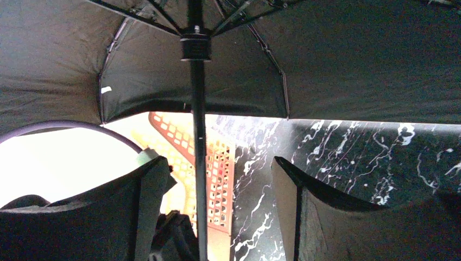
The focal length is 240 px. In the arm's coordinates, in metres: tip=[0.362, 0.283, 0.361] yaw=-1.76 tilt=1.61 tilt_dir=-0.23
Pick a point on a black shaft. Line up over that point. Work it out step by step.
Black shaft: at (197, 119)
Spot straight below the gripper: below the picture
Gap right in the picture ≈ -0.011 m
Gap up in the picture ≈ 0.036 m
Picture right, in the arm's axes = (cos(yaw), sin(yaw)) = (cos(-1.76), sin(-1.76)) = (-0.188, -0.982)
Picture up, in the arm's axes = (-sin(yaw), cos(yaw)) = (0.982, -0.188)
Move = gap right × picture right + gap up × picture up = -0.011 × (-0.188, -0.982) + 0.036 × (0.982, -0.188) = (0.037, 0.004) m
Target = tip + move = (0.362, 0.283) + (0.037, 0.004) = (0.399, 0.287) m
Length of the move = √(0.037² + 0.004²) = 0.037 m
Already lined up (within 0.02 m)? 0.037 ≥ 0.02, so no
